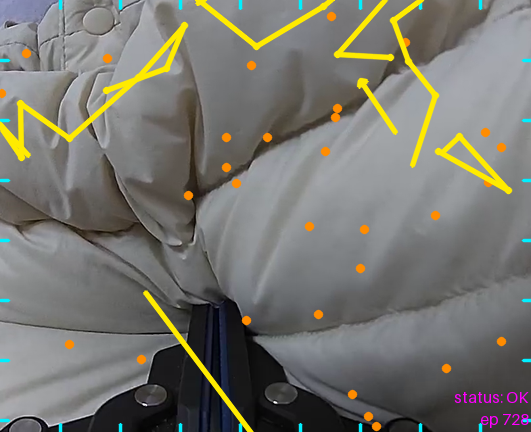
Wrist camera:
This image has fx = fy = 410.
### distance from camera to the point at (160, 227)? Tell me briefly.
About 105mm.

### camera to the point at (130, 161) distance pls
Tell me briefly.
Depth: 93mm.

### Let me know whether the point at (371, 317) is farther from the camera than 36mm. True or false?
true

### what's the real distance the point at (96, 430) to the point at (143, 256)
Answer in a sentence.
I'd say 59mm.

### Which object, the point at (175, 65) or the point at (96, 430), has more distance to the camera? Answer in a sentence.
The farther one is the point at (175, 65).

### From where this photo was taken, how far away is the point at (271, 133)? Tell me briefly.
Estimated at 85mm.

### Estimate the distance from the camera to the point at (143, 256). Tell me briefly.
Maybe 111mm.

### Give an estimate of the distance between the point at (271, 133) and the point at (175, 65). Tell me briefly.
Estimated: 26mm.

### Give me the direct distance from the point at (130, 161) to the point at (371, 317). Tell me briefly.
About 65mm apart.

